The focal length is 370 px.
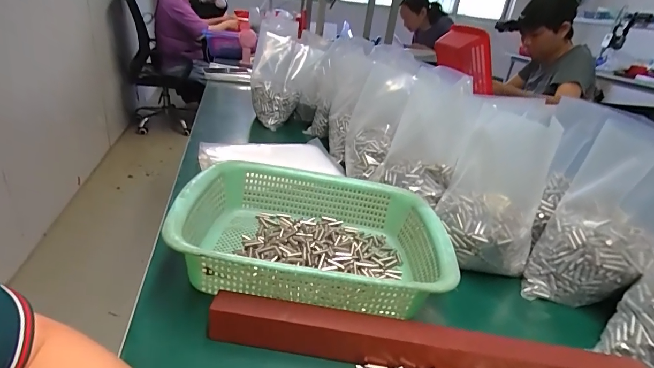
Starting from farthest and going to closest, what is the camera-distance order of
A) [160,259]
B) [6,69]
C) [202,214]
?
1. [6,69]
2. [202,214]
3. [160,259]

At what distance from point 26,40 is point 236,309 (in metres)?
0.995

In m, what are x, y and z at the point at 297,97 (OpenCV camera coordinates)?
(-0.074, -0.216, 0.906)

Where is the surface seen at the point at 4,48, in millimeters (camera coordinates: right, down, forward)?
(-800, -336, 906)

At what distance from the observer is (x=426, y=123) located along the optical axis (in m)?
0.510

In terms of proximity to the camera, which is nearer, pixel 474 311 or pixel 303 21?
pixel 474 311

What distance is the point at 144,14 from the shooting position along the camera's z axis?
2113mm

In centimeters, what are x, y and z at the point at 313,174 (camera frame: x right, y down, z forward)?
(-1.9, -1.3, 51.6)

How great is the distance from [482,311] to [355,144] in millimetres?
338

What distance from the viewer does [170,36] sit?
202.0cm

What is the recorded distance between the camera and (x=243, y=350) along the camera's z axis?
1.098 feet

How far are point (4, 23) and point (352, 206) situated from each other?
37.11 inches

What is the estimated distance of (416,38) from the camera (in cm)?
222.4

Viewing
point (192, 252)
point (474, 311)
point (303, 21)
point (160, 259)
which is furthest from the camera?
point (303, 21)

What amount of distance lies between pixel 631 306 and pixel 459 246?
0.589 ft

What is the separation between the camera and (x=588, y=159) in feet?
1.486

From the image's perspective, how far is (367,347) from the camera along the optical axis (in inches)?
12.98

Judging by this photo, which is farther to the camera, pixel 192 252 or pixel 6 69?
pixel 6 69

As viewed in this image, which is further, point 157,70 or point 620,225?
point 157,70

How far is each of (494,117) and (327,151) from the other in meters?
0.393

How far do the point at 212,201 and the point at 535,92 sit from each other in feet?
4.470

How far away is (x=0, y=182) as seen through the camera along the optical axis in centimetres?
116.8

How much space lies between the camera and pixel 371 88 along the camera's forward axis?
660mm
